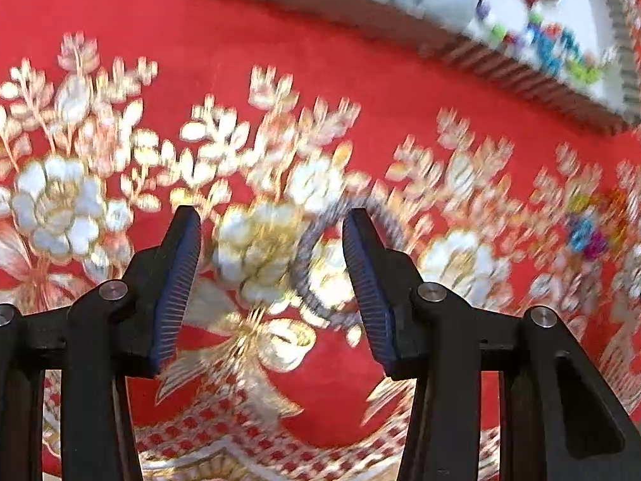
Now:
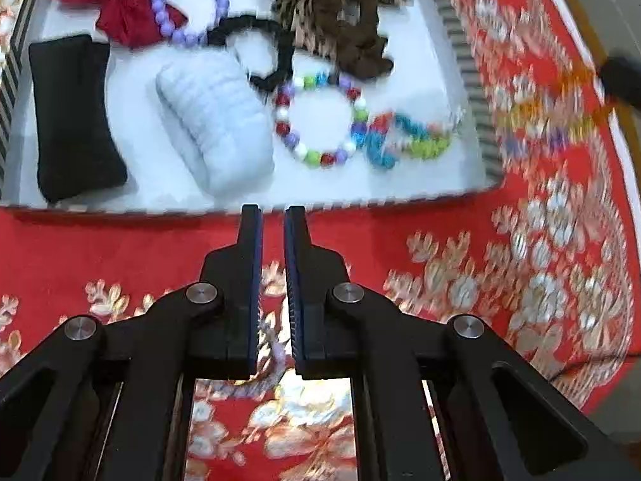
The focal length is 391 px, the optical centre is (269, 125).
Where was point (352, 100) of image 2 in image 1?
[529, 5]
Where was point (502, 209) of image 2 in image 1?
[625, 163]
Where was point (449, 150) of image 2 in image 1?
[597, 84]
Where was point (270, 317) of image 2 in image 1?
[434, 166]
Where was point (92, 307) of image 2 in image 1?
[251, 98]
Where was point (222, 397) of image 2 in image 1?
hidden
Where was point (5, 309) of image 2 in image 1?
[138, 76]
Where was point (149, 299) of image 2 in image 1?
[322, 104]
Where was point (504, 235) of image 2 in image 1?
[623, 189]
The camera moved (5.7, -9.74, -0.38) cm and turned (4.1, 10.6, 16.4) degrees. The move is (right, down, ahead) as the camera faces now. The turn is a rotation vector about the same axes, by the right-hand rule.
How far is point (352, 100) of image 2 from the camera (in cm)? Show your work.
Match in image 1: (529, 5)
Lens distortion: too large to triangulate
Depth: about 27.3 cm
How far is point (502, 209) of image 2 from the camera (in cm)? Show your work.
Match in image 1: (625, 163)
Lens distortion: too large to triangulate
Depth: about 27.3 cm
